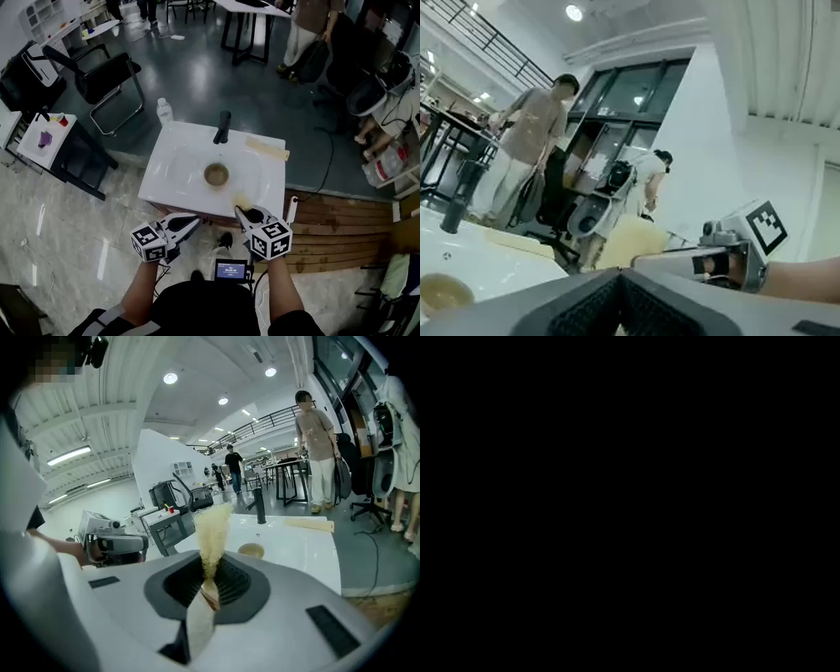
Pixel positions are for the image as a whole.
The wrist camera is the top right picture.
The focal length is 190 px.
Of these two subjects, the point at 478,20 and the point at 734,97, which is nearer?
the point at 734,97

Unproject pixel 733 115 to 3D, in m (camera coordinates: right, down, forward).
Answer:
(1.318, -0.672, 2.302)

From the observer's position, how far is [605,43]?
198.36 inches

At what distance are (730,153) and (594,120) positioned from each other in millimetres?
3372

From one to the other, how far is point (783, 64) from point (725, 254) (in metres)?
2.25

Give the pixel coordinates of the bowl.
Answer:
(446, 294)

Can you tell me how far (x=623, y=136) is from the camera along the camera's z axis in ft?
13.39

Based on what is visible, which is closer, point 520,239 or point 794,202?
point 520,239

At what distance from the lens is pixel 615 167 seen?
190.8cm

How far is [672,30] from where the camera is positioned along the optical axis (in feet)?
12.94

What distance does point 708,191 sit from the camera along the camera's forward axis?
242.0 cm

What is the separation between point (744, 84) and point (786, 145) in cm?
93.4

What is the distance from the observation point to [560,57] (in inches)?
237.94

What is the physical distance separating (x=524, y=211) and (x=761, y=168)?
2678 mm

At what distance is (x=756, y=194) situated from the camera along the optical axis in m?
2.08

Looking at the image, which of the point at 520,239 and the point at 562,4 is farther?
the point at 562,4

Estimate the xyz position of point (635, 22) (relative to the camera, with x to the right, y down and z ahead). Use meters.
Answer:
(0.177, -4.040, 4.720)

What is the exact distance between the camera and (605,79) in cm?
553.9
